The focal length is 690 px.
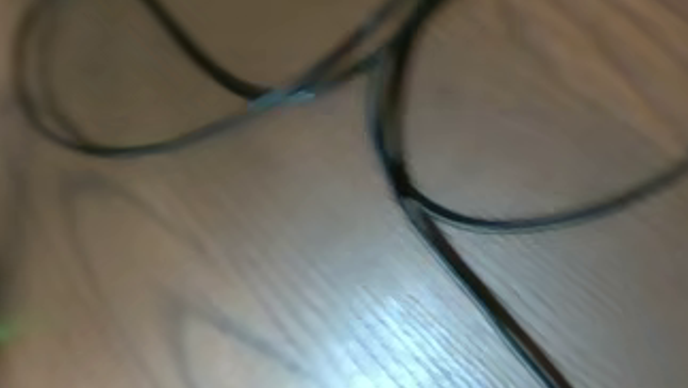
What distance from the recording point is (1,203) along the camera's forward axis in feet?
1.505

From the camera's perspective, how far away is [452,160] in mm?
309

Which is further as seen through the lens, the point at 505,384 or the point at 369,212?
the point at 369,212

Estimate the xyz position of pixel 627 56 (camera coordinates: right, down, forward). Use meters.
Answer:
(0.112, -0.054, 0.276)

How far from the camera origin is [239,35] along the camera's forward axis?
1.207ft

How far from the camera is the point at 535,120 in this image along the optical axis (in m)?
0.292

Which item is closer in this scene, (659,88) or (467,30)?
(659,88)

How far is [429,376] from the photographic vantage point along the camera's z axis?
31.1 centimetres

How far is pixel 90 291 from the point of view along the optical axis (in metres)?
0.416

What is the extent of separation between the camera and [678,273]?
0.865 feet

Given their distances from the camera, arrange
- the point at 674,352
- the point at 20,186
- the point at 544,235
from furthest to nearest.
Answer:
the point at 20,186 > the point at 544,235 > the point at 674,352

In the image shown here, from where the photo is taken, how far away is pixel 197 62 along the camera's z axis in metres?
0.381

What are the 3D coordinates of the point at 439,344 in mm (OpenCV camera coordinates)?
(43, 68, 309)

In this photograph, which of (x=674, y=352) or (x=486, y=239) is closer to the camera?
(x=674, y=352)

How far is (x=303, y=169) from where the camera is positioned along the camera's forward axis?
0.346 meters

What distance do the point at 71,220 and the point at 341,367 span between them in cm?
20.3

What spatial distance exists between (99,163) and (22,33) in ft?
0.372

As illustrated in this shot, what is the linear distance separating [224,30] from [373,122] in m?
0.104

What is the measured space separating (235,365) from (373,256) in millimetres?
101

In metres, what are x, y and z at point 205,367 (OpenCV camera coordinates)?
(-0.075, 0.094, 0.372)

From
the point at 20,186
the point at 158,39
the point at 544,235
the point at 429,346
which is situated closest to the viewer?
the point at 544,235
